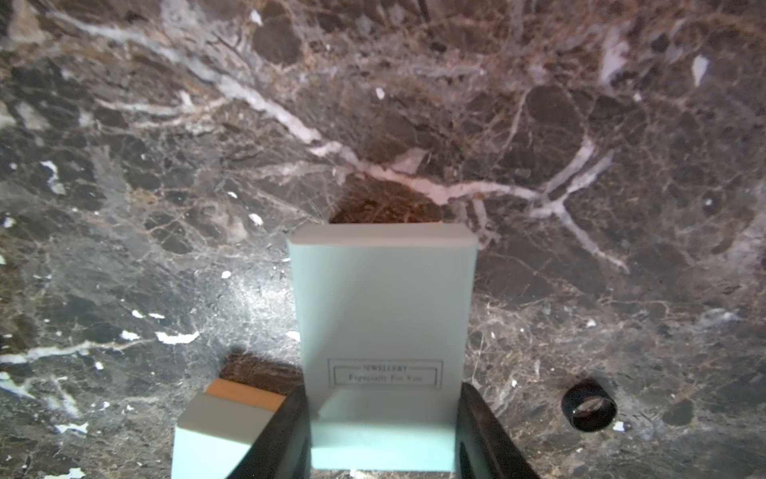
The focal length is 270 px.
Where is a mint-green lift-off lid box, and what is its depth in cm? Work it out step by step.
Position in the image: (381, 280)
Edge pixels: (301, 347), (464, 347)
Apparent size = 464 - 301 = 163 px
True size: about 4.9 cm
Distance = focal length * true size / apparent size = 270 * 4.9 / 163 = 8.1 cm
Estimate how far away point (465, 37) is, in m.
0.091
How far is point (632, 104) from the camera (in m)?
0.096
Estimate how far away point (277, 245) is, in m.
0.115
